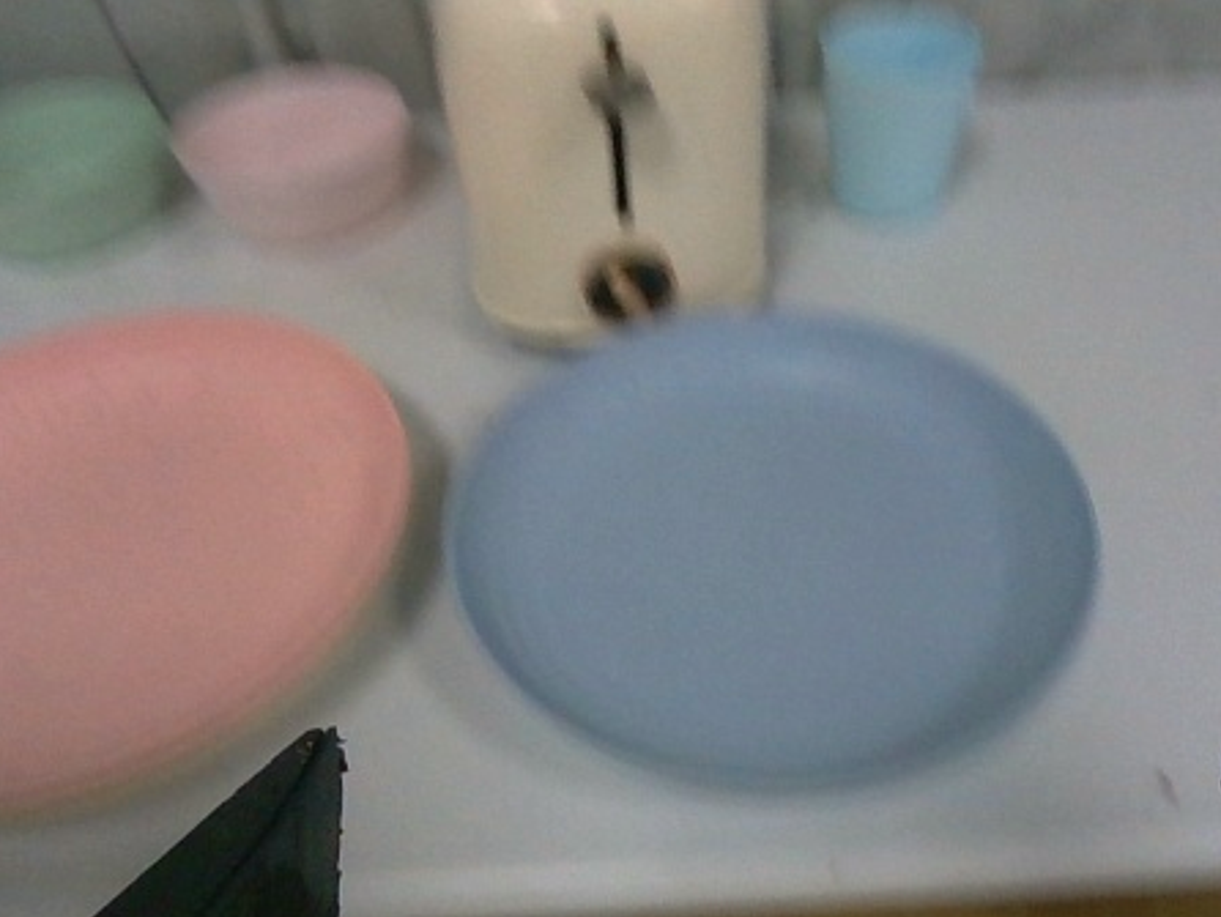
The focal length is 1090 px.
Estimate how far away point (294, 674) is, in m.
0.34
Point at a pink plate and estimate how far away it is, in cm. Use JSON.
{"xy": [110, 535], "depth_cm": 41.5}
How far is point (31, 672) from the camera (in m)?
0.37
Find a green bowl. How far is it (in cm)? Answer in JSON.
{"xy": [91, 184], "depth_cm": 54.8}
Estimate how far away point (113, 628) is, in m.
0.38
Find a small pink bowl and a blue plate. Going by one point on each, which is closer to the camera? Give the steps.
Small pink bowl: at (299, 149), depth ≈ 61.1 cm
Blue plate: at (778, 548), depth ≈ 40.4 cm
Depths: 40.4 < 61.1
Closer to the camera: blue plate
